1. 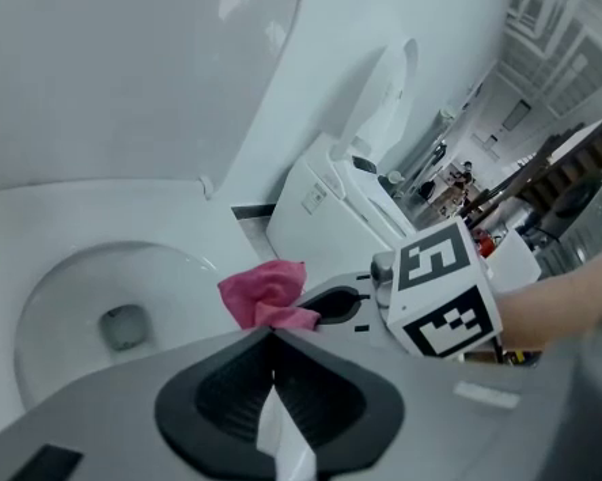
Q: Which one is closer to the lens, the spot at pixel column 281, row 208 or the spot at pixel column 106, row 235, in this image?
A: the spot at pixel column 106, row 235
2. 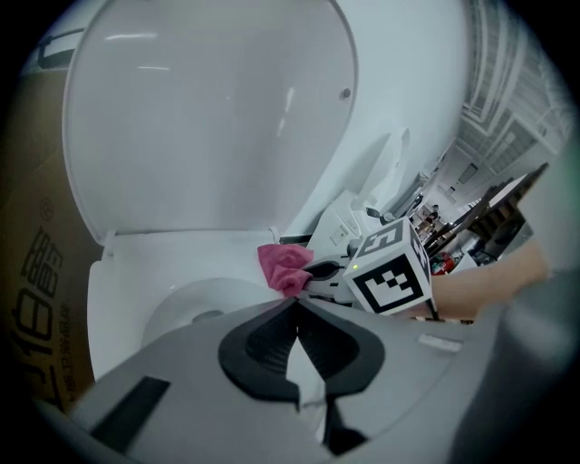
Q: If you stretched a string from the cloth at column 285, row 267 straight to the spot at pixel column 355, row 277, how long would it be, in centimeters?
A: 13.7cm
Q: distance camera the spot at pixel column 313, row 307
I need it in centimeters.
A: 9.2cm
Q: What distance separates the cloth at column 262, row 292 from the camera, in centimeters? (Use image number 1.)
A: 22.7cm
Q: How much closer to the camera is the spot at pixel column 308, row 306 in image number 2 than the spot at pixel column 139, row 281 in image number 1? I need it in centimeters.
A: 18.5cm
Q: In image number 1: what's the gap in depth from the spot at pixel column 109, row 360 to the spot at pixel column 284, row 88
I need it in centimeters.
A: 29.6cm
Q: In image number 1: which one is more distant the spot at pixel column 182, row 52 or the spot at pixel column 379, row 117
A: the spot at pixel column 379, row 117
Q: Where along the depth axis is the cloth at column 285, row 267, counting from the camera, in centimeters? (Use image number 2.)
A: 23.3cm
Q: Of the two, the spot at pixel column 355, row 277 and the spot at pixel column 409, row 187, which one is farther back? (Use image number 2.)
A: the spot at pixel column 409, row 187
